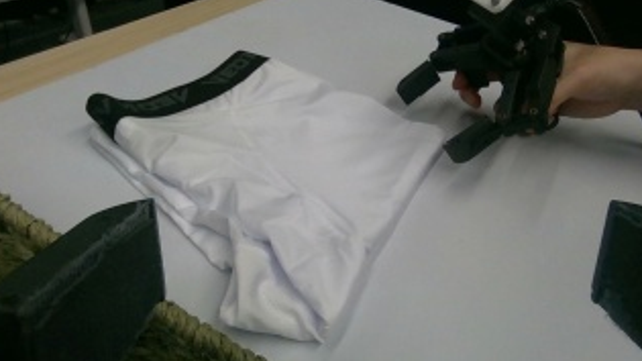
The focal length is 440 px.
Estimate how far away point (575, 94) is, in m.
0.352
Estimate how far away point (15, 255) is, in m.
0.140
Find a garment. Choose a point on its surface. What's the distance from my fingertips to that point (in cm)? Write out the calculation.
Where the fingertips would meet: pixel (375, 215), depth ≈ 11.4 cm
Garment: pixel (280, 164), depth ≈ 33.5 cm
Forward = object depth - fingertip depth = 33.5 - 11.4 = 22.1 cm
Right of the fingertips ≈ -5.3 cm
Down from the fingertips ≈ -2.4 cm
Distance = sqrt(forward^2 + right^2 + down^2) = sqrt(22.1^2 + (-5.3)^2 + (-2.4)^2) = 22.9 cm
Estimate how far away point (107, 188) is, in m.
0.308
